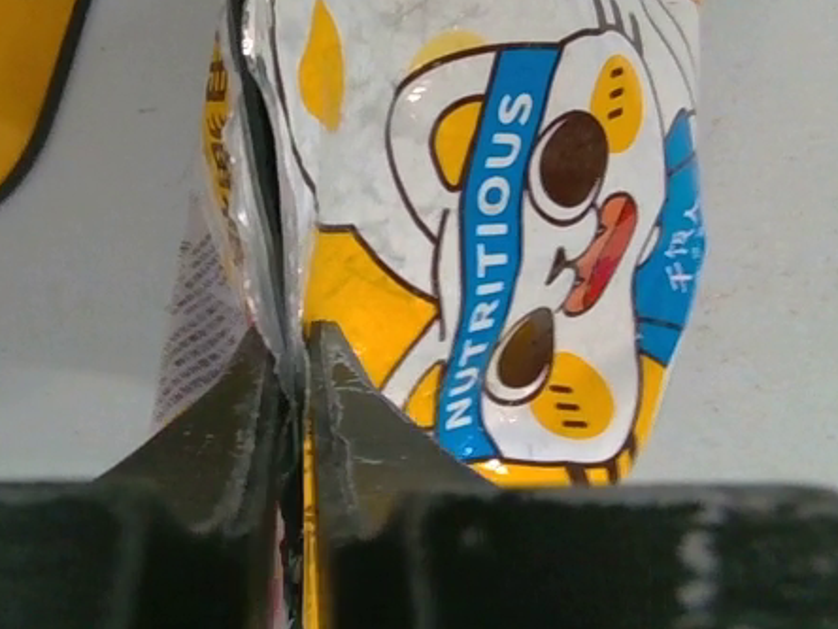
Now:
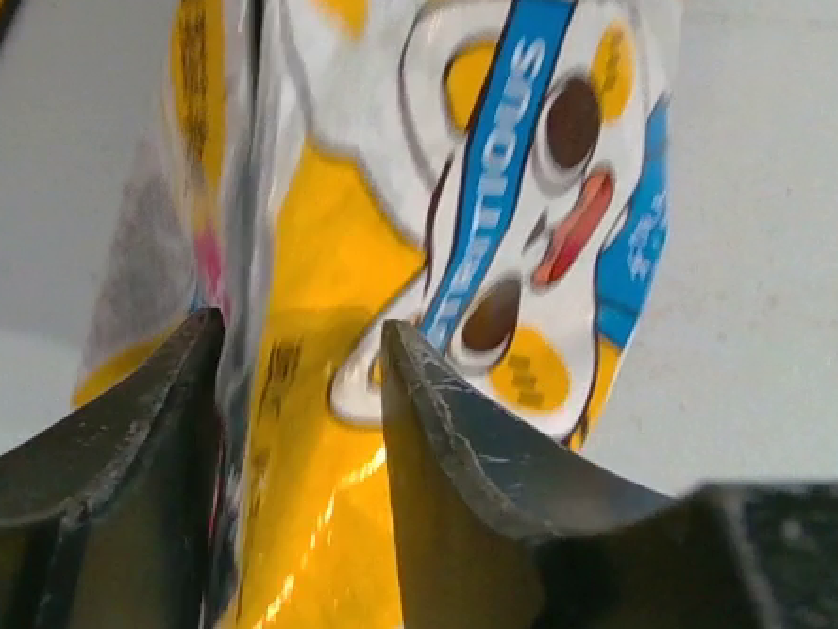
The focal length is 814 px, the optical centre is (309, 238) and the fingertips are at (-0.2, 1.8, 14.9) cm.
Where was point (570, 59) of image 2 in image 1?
[564, 97]
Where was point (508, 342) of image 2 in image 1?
[548, 371]
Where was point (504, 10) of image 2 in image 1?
[487, 68]
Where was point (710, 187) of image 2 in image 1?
[765, 163]
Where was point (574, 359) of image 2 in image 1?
[618, 380]
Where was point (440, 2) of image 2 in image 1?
[419, 75]
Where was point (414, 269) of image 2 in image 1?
[427, 316]
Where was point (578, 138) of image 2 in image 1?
[581, 171]
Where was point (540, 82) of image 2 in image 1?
[530, 126]
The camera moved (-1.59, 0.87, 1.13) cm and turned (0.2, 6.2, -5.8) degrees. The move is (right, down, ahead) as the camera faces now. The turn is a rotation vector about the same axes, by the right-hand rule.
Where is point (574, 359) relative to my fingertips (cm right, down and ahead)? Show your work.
Same point in image 1: (618, 380)
Lens distortion: small
Without the rotation = (618, 380) rotated by (-0.2, -6.2, 5.8) degrees = (506, 403)
Disparity in x = 506 - 574 = -68 px
Pixels from centre = 506 - 309 = 197 px
Depth = (focal length * move right - pixels from centre * move ahead) / disparity = (814 * (-1.59) - 197 * 1.13) / (-68) = (-1294.26 - 222.61) / (-68) = -1516.87 / (-68) = 22.3 cm
Right of the camera = (x - centre x) * depth / focal length = (574 - 309) * 22.3 / 814 = 7.3 cm
Down from the camera = (y - centre y) * depth / focal length = (359 - 238) * 22.3 / 814 = 3.3 cm
Offset = (right, down, depth) - fingertips = (7.3, 3.3, 22.3) - (-0.2, 1.8, 14.9) = (7.5, 1.5, 7.4) cm
If I closed now, would that point be between the fingertips? no
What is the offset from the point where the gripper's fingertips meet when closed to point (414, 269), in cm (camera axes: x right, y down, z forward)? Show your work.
Same point in image 1: (427, 316)
Lens distortion: small
Without the rotation = (427, 316) rotated by (-0.2, -6.2, 5.8) degrees = (330, 325)
Disparity in x = 330 - 414 = -84 px
Pixels from centre = 330 - 309 = 21 px
Depth = (focal length * move right - pixels from centre * move ahead) / disparity = (814 * (-1.59) - 21 * 1.13) / (-84) = (-1294.26 - 23.73) / (-84) = -1317.99 / (-84) = 15.7 cm
Right of the camera = (x - centre x) * depth / focal length = (414 - 309) * 15.7 / 814 = 2.0 cm
Down from the camera = (y - centre y) * depth / focal length = (269 - 238) * 15.7 / 814 = 0.6 cm
Offset = (right, down, depth) - fingertips = (2.0, 0.6, 15.7) - (-0.2, 1.8, 14.9) = (2.2, -1.2, 0.8) cm
If I closed now, would that point be between the fingertips? maybe
